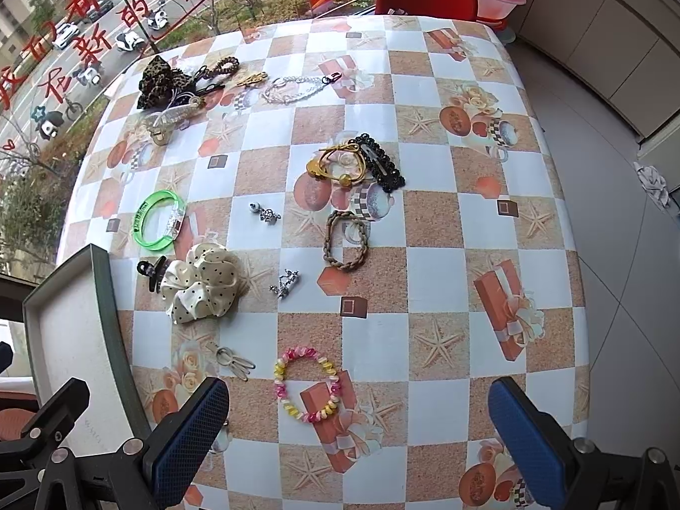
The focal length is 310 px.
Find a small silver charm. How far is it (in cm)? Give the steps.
Pixel: (289, 279)
Opposite edges: (276, 294), (297, 270)
Apparent span = sqrt((297 - 276)^2 + (294 - 270)^2) = 32 px
Physical span: about 3.2 cm
Distance from the camera = focal length * physical span / apparent span = 310 * 3.2 / 32 = 31.0 cm
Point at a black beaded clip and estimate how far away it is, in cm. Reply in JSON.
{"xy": [380, 165], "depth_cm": 31.8}
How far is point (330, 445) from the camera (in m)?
0.28
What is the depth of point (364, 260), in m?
0.31
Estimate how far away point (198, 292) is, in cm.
27.0
